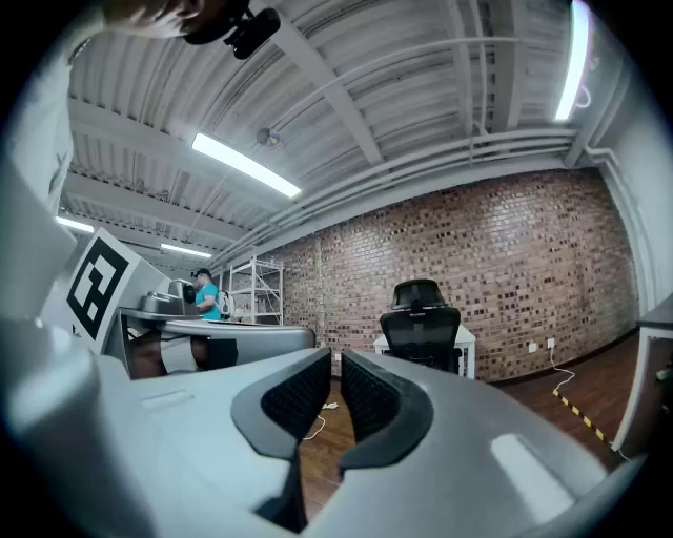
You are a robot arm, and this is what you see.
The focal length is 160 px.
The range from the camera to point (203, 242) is 141.5 inches.
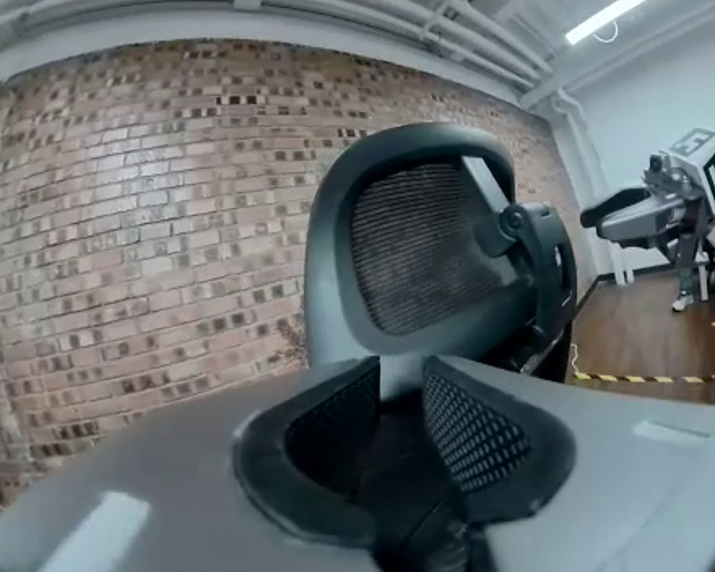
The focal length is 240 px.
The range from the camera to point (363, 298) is 6.8 inches.
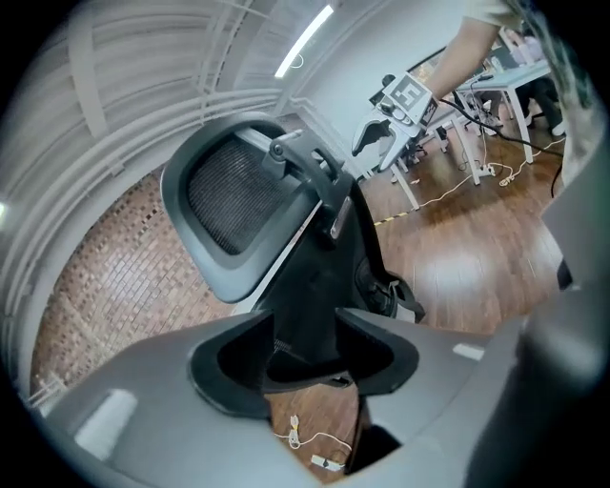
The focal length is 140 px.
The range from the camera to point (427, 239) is 40.7 inches.
